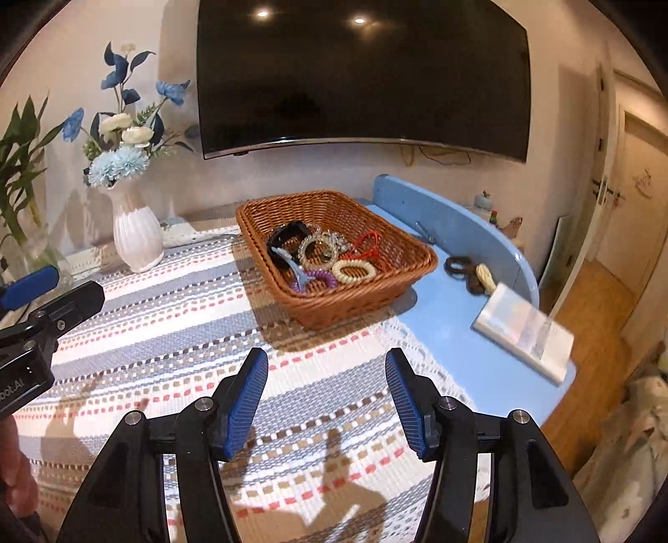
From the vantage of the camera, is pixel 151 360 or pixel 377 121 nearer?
pixel 151 360

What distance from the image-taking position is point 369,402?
0.205 m

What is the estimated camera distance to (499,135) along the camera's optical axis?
0.534 m

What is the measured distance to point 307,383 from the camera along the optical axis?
22.3 cm

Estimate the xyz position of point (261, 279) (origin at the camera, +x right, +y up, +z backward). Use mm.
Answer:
(-95, 9, -354)

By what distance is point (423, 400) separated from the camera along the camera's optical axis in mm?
77

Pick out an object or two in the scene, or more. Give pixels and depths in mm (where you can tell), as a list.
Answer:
- red cord (368, 244)
- dark hair tie (459, 265)
- striped tablecloth (166, 334): 267 mm
- clear beaded bracelet (319, 249)
- book (526, 334): 233 mm
- wicker basket (417, 267): 259 mm

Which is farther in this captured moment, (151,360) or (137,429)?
(151,360)

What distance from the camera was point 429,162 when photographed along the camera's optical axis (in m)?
0.628

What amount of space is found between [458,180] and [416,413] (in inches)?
32.74

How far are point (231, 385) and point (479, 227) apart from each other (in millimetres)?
380

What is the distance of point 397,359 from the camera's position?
0.345 feet

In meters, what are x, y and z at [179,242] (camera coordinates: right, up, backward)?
(-0.291, 0.084, -0.438)

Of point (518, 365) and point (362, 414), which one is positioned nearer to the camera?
point (362, 414)

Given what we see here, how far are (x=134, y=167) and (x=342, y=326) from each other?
37.7cm

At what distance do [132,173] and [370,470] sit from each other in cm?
46.3

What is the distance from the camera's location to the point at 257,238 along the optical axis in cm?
31.1

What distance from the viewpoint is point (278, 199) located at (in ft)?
1.413
